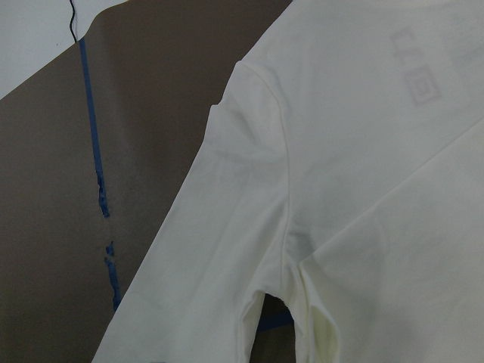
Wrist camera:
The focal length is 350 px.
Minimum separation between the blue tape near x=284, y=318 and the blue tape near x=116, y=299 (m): 0.149
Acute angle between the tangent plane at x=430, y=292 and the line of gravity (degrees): 85
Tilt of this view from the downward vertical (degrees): 29
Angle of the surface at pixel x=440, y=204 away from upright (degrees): 90
